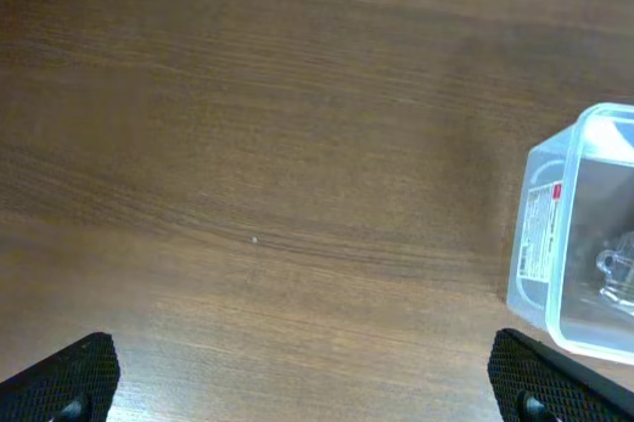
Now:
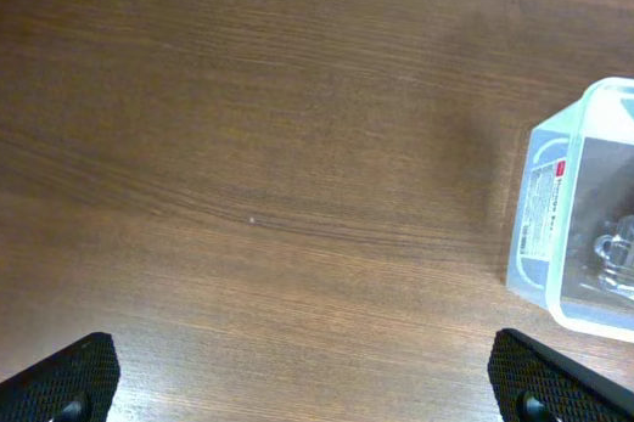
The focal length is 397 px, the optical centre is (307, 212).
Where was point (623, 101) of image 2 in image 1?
[617, 125]
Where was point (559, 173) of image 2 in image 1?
[555, 195]
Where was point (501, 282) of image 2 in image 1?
[502, 302]
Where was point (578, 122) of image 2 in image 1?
[574, 144]
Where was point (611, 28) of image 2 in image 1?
[605, 53]
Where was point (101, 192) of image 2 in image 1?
[106, 212]
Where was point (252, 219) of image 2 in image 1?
[255, 239]
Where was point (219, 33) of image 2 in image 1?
[224, 57]
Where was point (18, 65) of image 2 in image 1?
[28, 88]
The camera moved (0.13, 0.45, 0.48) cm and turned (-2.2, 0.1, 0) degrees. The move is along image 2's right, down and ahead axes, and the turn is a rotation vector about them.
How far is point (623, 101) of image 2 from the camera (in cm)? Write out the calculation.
Match in image 1: (617, 125)
Lens distortion: small
With the camera's turn undone = (617, 125) rotated by (2.2, -0.1, 0) degrees = (619, 109)
Disparity in y = 109 − 101 = 8 px, too small to triangulate
Estimated depth ≈ 29.8 cm
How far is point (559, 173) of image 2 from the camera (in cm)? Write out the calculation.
Match in image 1: (555, 195)
Lens distortion: small
With the camera's turn undone = (555, 195) rotated by (2.2, -0.1, 0) degrees = (555, 180)
Disparity in y = 180 − 173 = 7 px, too small to triangulate
Estimated depth ≈ 29.0 cm
